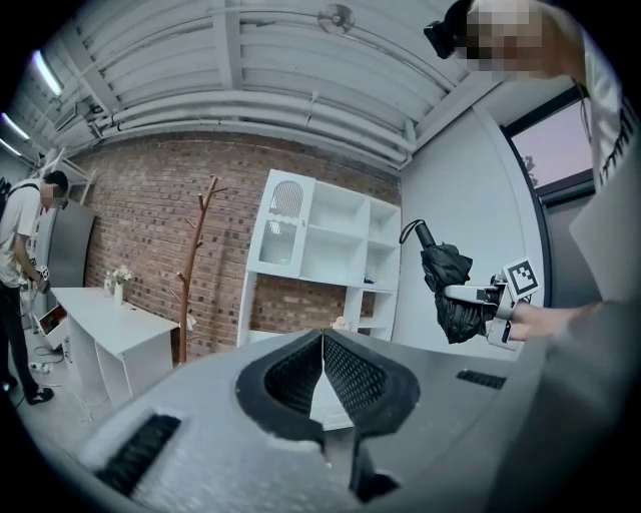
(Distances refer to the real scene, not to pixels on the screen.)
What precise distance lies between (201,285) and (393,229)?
1.542 meters

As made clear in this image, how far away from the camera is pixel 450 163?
0.949 m

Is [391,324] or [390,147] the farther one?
[390,147]

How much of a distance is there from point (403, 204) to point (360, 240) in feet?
3.093

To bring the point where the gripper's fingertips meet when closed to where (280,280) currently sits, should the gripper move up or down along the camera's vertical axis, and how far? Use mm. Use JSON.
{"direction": "down", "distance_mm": 119}

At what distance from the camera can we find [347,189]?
984 mm

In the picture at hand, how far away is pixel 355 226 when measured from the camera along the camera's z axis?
45.54 inches

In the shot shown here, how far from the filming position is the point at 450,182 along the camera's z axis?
966 mm

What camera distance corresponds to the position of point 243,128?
3.652 ft

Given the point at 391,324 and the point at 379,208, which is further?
the point at 379,208

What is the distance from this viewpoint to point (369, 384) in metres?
0.060

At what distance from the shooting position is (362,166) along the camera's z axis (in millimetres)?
1434

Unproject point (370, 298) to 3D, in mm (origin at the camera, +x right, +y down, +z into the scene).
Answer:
(426, 354, 1253)

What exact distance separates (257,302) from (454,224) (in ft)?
5.283

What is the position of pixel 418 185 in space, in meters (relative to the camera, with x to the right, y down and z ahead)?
(1.000, -0.736, 1.317)

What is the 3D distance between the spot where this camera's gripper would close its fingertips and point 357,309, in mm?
906

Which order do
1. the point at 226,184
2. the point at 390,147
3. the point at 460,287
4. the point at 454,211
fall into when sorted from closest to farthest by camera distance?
the point at 460,287 → the point at 454,211 → the point at 226,184 → the point at 390,147

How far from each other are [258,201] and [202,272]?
2.302ft

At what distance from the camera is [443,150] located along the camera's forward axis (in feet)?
3.288

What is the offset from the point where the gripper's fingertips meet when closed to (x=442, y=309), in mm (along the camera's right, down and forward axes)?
(236, 51, 139)

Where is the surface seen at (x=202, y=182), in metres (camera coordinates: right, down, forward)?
(-1.006, -0.636, 1.023)

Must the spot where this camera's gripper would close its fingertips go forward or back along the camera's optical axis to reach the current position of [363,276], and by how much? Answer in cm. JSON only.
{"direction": "forward", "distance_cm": 84.3}

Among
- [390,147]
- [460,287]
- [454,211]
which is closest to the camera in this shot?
[460,287]

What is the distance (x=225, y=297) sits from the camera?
100.3 cm

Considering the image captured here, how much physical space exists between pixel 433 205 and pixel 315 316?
4.584 feet

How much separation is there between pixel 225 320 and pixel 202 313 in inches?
7.57
